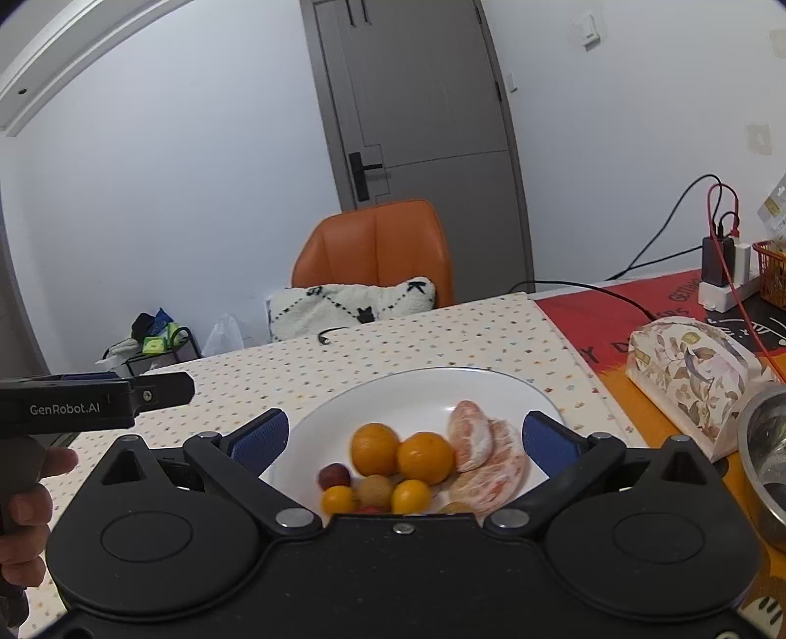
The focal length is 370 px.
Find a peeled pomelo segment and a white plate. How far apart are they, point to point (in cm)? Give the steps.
Peeled pomelo segment: at (470, 438), depth ~ 23.9 cm
White plate: at (413, 400), depth ~ 32.0 cm
Gap in the image plane ~ 3.9 cm
Depth gap = 32.0 - 23.9 = 8.1 cm
Total distance = sqrt(gap in the image plane**2 + depth gap**2) = sqrt(3.9**2 + 8.1**2) = 9.0 cm
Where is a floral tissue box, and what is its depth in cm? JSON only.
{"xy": [697, 373], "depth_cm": 20.4}
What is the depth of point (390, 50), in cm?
139.9
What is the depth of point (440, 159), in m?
1.614
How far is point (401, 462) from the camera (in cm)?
23.7
